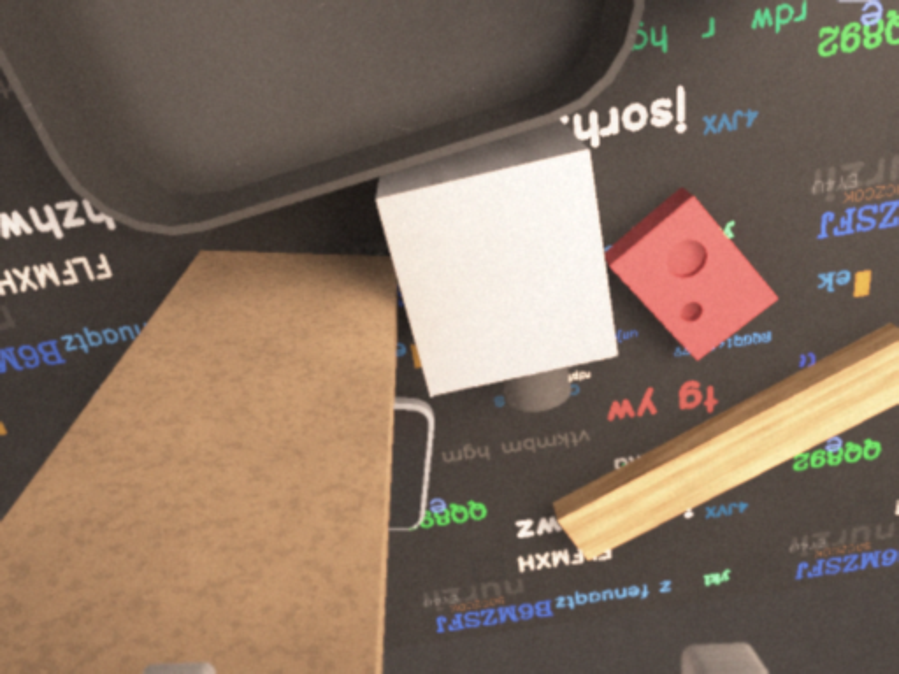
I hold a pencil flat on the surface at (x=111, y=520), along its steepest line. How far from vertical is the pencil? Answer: about 0°
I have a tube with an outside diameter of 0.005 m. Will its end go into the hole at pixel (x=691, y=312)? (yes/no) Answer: yes
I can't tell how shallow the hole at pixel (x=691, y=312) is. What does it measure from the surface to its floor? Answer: about 0.005 m
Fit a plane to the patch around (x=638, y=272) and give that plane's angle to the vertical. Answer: about 90°
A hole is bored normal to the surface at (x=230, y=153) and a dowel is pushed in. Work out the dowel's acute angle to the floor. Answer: about 90°
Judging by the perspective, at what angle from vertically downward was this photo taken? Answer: about 27°
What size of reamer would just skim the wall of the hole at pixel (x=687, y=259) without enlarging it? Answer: about 0.017 m
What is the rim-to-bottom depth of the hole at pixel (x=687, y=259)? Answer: about 0.004 m
